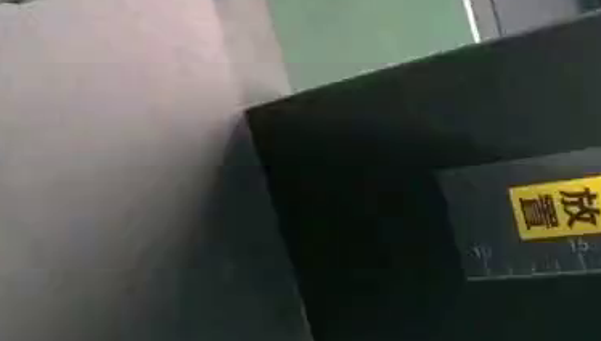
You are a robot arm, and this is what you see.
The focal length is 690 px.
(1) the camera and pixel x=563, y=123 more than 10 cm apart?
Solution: Yes
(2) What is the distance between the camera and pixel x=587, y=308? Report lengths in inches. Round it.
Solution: Approximately 10 in
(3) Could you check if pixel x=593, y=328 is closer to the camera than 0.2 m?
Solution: No
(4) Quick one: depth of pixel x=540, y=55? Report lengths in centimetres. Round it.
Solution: Approximately 25 cm
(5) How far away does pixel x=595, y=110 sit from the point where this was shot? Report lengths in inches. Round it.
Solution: Approximately 10 in
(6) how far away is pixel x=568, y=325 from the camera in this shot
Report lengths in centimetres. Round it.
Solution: Approximately 27 cm
